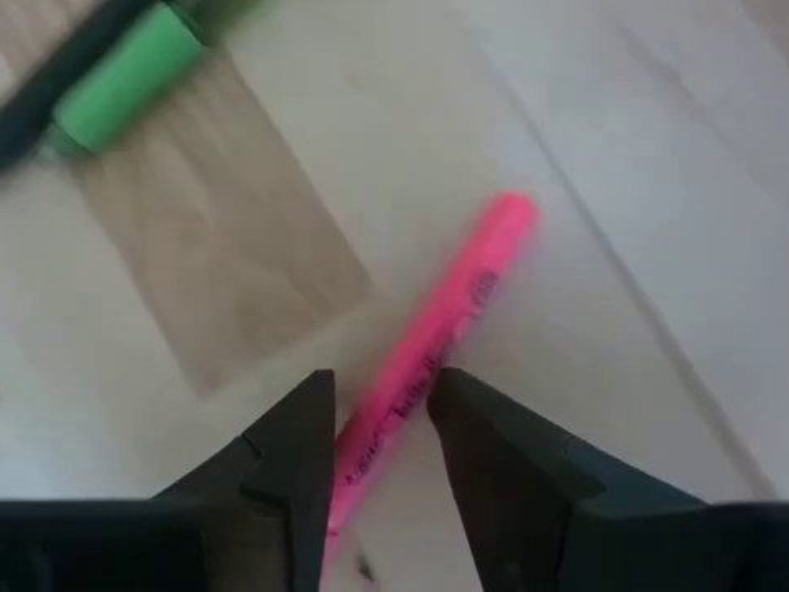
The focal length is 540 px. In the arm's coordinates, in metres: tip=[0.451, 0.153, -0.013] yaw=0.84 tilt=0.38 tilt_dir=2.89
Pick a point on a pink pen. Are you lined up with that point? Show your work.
Pink pen: pixel (446, 337)
Going straight down, the gripper lands at: (391, 390)
Offset right in the image ≈ 0.011 m
Offset up in the image ≈ 0.011 m
Image right, in the arm's axes = (cos(yaw), sin(yaw)) = (cos(0.84), sin(0.84)) = (0.667, 0.745)
Image up, in the arm's axes = (-sin(yaw), cos(yaw)) = (-0.745, 0.667)
Move = offset right × image right + offset up × image up = 0.011 × (0.667, 0.745) + 0.011 × (-0.745, 0.667) = (-0.001, 0.016) m
Goal = tip + move = (0.451, 0.153) + (-0.001, 0.016) = (0.450, 0.169) m
Distance to move = √((-0.001)² + 0.016²) = 0.016 m
Lined up (within 0.02 m)? 0.016 < 0.02, so yes
